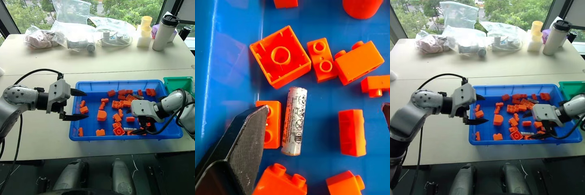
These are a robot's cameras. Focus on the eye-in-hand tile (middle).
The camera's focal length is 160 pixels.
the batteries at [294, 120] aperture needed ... 1.3 cm.
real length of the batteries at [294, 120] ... 4.6 cm.
